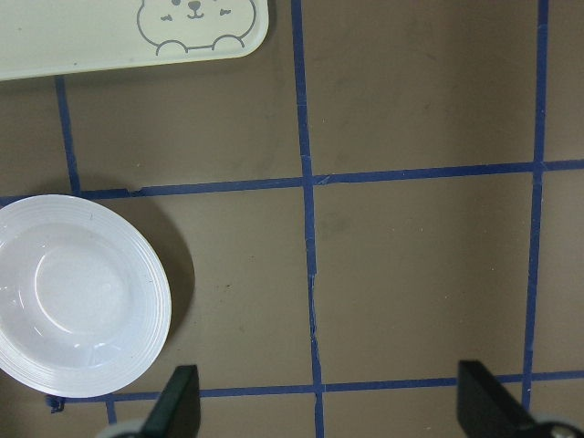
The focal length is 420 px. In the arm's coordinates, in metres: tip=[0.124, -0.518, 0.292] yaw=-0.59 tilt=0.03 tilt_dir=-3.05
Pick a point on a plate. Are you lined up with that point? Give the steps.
Plate: pixel (86, 292)
Where the gripper would land: (311, 236)
Error right in the picture ≈ -0.251 m
Error up in the picture ≈ -0.058 m
Picture right, in the arm's axes = (cos(yaw), sin(yaw)) = (cos(-0.59), sin(-0.59)) = (0.831, -0.556)
Picture up, in the arm's axes = (-sin(yaw), cos(yaw)) = (0.556, 0.831)
Move = error right × picture right + error up × picture up = -0.251 × (0.831, -0.556) + (-0.058) × (0.556, 0.831) = (-0.241, 0.091) m
New position = tip + move = (0.124, -0.518) + (-0.241, 0.091) = (-0.117, -0.427) m
Length of the move = √((-0.241)² + 0.091²) = 0.258 m
Lined up (within 0.02 m)? 0.258 ≥ 0.02, so no
